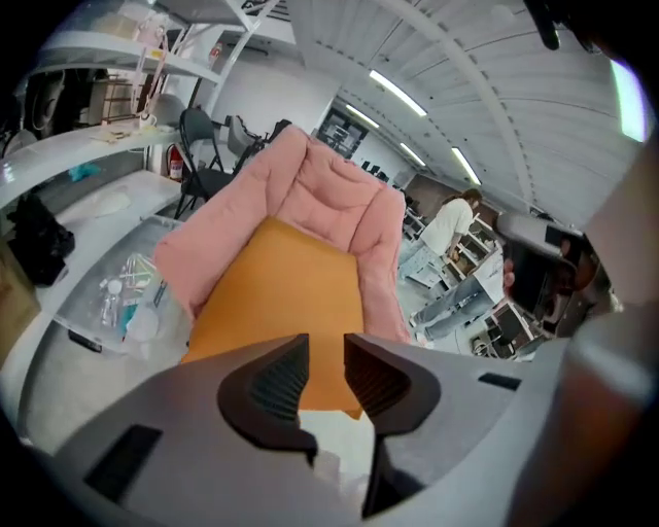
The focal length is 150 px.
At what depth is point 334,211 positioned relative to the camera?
2.223 feet

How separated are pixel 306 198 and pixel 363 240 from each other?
0.307 metres

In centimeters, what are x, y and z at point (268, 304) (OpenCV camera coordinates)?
(-12.1, 8.7, 29.7)

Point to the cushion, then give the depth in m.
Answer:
[277,297], 0.317 m

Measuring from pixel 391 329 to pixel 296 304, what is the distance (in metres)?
0.254

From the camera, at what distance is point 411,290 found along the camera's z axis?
233.2cm

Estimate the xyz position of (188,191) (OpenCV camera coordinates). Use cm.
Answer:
(-77.4, -38.4, 65.2)

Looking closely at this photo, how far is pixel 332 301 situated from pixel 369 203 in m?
0.514

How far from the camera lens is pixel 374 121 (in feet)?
12.291

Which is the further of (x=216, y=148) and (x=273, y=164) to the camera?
(x=216, y=148)

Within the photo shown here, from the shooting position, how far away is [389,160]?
16.436ft

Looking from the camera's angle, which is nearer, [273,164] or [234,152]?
[273,164]

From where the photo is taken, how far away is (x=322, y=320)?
33.6 centimetres

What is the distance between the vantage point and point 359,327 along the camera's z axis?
38.1 cm

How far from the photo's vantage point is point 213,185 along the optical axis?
0.748 meters

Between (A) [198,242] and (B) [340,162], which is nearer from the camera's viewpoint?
(A) [198,242]

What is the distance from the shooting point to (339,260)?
1.729 ft

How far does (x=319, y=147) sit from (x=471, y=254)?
433.2 centimetres
